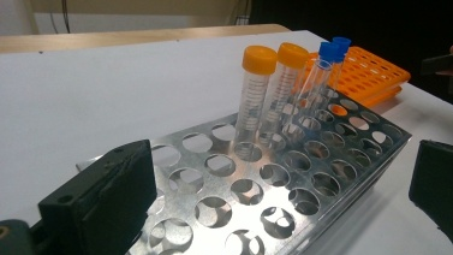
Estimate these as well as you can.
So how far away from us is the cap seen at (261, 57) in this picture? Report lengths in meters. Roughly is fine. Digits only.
0.15
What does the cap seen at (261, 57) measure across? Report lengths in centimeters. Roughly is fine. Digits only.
2
